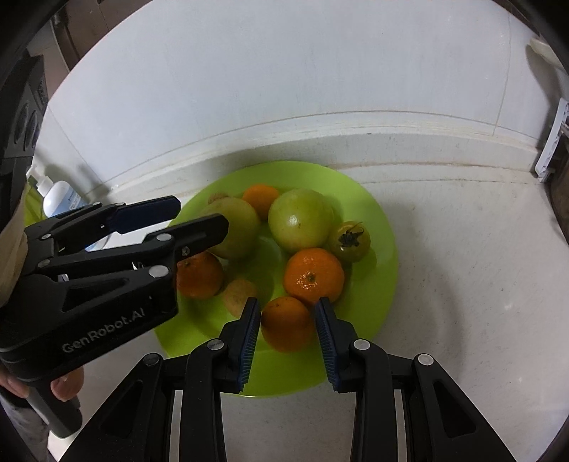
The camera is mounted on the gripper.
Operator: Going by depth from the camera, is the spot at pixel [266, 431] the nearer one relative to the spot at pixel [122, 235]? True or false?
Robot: true
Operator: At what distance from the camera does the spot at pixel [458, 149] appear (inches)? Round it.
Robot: Looking through the camera, the spot at pixel [458, 149] is about 7 inches away.
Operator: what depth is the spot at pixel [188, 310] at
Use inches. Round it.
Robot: The spot at pixel [188, 310] appears at a camera distance of 6 inches.
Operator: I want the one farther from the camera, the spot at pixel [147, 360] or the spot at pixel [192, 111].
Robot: Of the spot at pixel [147, 360] and the spot at pixel [192, 111], the one farther from the camera is the spot at pixel [192, 111].
